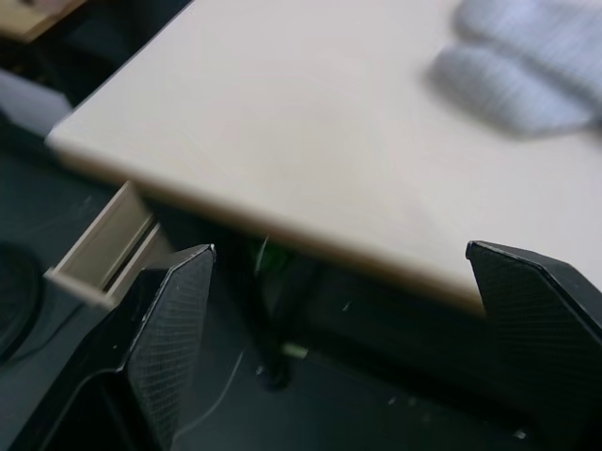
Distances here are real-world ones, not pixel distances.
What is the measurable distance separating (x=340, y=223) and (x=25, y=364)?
104.4 cm

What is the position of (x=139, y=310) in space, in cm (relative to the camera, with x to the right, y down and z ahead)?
(-2.9, 1.6, 6.5)

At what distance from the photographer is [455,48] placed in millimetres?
222

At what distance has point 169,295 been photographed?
7.1cm

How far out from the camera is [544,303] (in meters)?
0.071

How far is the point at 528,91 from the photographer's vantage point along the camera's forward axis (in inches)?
7.91

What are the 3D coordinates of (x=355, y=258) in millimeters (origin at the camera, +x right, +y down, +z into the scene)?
(26, 17, 176)

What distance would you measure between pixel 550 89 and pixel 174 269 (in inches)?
8.94

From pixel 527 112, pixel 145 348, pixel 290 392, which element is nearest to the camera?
pixel 145 348

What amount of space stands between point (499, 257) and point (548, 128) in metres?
0.146

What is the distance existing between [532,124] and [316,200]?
4.90 inches

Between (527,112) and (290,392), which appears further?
(290,392)

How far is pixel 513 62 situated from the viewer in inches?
8.43

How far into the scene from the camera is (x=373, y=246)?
0.557 feet

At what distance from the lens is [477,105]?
203mm

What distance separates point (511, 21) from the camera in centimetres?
23.9

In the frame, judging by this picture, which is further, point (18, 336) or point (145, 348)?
point (18, 336)

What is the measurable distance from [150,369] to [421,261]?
0.129 metres

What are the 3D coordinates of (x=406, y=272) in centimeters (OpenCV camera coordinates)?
(4.8, 2.3, 16.7)

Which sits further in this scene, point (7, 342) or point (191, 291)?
point (7, 342)

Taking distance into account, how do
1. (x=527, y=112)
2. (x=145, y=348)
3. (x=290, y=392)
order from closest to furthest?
(x=145, y=348)
(x=527, y=112)
(x=290, y=392)

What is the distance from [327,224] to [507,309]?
9.4cm

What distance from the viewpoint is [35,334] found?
0.915 metres
